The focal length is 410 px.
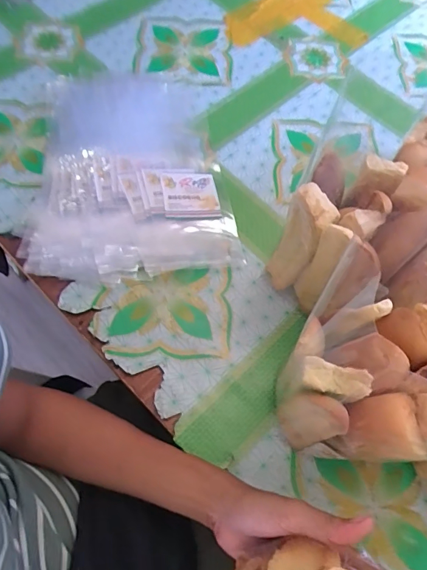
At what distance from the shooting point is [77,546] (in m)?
0.35

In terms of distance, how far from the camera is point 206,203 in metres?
0.52

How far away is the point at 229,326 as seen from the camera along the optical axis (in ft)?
1.47

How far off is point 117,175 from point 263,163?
0.656ft

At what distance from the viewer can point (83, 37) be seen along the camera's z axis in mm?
652

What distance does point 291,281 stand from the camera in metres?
0.46

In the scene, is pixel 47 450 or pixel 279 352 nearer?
pixel 47 450

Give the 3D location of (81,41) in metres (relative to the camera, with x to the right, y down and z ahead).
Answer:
(-0.208, -0.384, 0.653)

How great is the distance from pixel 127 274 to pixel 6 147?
9.88 inches

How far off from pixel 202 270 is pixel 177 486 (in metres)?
0.22

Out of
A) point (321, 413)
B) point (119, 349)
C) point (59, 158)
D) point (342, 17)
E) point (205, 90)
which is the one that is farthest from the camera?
point (342, 17)

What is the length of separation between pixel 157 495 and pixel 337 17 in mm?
786

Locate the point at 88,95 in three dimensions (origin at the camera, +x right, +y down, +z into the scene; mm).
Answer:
(-177, -268, 588)

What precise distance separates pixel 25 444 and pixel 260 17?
0.74 meters

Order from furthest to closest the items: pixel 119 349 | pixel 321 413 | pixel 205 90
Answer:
1. pixel 205 90
2. pixel 119 349
3. pixel 321 413

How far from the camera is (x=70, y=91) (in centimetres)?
58.2

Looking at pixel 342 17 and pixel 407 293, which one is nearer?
pixel 407 293

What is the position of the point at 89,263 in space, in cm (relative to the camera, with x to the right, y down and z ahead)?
(-13.2, -2.3, 44.4)

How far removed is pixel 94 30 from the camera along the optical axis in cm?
65.8

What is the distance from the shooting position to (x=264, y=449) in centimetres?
39.2

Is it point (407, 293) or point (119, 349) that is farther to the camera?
point (119, 349)

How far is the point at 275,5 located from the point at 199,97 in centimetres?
25.5

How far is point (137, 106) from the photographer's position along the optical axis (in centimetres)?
57.7
